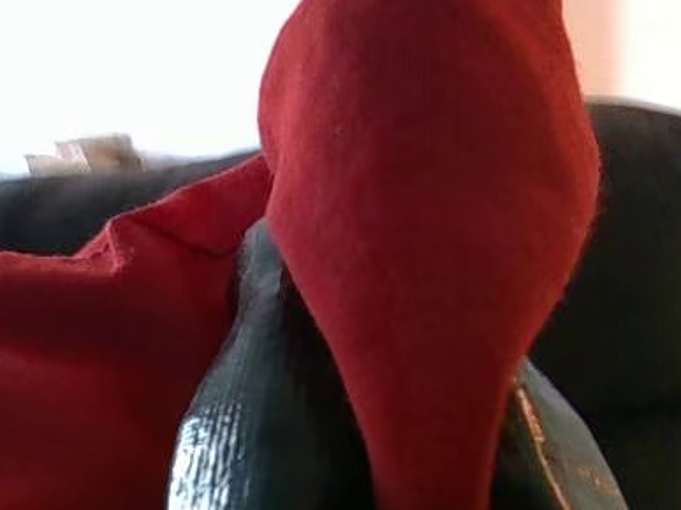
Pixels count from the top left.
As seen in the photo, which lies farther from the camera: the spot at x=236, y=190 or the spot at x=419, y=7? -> The spot at x=236, y=190.
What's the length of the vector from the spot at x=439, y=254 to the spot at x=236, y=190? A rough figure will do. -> 2 in.
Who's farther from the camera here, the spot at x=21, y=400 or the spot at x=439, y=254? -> The spot at x=21, y=400.
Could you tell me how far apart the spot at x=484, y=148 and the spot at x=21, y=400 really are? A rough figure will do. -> 2 in.
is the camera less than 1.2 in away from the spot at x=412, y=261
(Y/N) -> N.
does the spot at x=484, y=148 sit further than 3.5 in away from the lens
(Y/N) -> N.
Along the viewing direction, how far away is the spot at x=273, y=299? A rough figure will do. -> 3 in.
